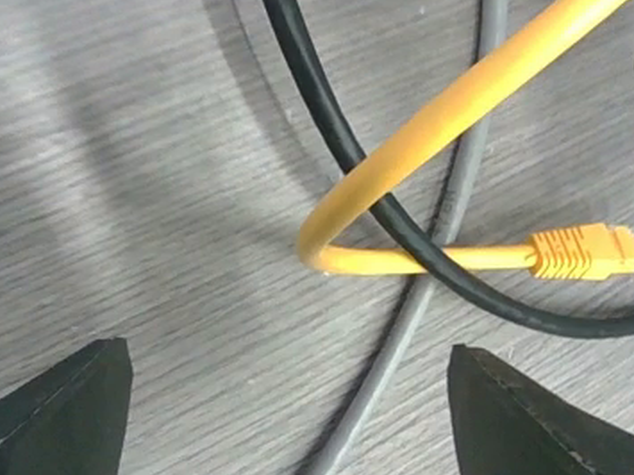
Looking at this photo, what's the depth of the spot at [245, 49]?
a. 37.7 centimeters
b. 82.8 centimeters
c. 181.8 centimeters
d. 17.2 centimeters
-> d.
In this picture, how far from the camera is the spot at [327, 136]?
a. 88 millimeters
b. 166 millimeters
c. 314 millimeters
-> b.
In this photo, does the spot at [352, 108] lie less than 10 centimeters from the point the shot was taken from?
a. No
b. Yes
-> a.
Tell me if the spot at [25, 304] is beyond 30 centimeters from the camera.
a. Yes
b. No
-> b.
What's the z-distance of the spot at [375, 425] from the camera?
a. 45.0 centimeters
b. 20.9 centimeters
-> b.
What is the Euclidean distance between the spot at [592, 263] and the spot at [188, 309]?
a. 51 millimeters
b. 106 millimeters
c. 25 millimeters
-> b.
